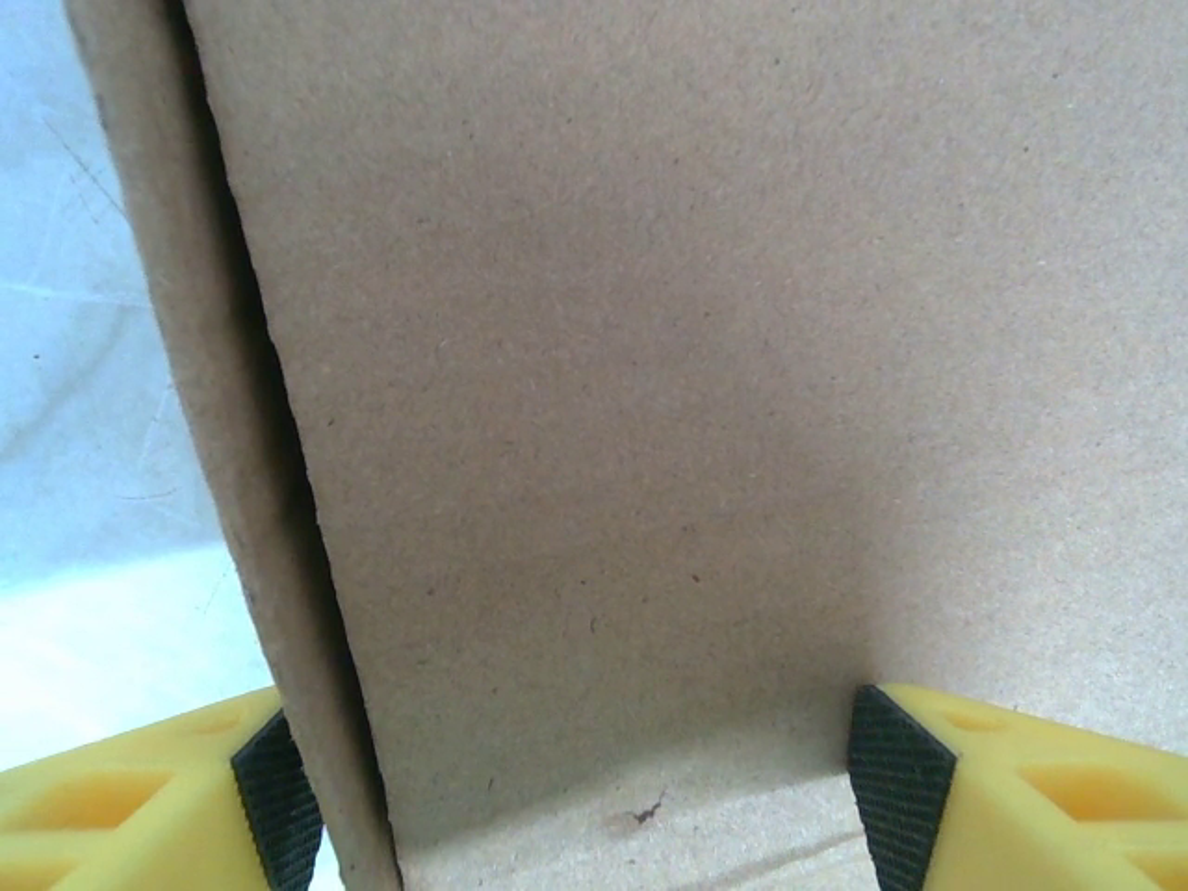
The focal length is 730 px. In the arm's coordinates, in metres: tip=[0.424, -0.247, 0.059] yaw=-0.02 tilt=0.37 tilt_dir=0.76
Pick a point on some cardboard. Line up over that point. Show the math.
Cardboard: pixel (732, 351)
Where the gripper would land: (589, 723)
Gap right in the image ≈ 0.011 m
Gap up in the image ≈ 0.047 m
Image right, in the arm's axes = (cos(yaw), sin(yaw)) = (cos(-0.02), sin(-0.02)) = (1.000, -0.020)
Image up, in the arm's axes = (-sin(yaw), cos(yaw)) = (0.020, 1.000)
Move = gap right * image right + gap up * image up = 0.011 * (1.000, -0.020) + 0.047 * (0.020, 1.000) = (0.012, 0.047) m
Goal = tip + move = (0.424, -0.247) + (0.012, 0.047) = (0.436, -0.200) m
Length of the move = sqrt(0.012^2 + 0.047^2) = 0.049 m
Lined up before the move (within 0.02 m)? 0.049 >= 0.02, so no
